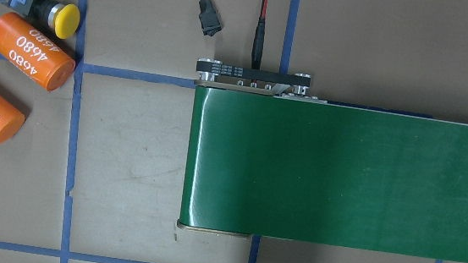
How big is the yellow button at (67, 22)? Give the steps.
Actual span ~ 3.4 cm
Edge pixels: (67, 5), (67, 37)
Span in the image = 37 - 5 = 32 px
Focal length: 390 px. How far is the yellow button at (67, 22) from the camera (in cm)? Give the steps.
Distance = focal length * actual span / span in the image = 390 * 3.4 / 32 = 41.4 cm
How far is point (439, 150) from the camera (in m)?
0.408
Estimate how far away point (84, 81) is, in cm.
46.6
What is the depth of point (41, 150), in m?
0.481
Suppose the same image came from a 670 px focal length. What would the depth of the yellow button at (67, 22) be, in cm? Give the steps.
Distance = focal length * actual span / span in the image = 670 * 3.4 / 32 = 71.2 cm
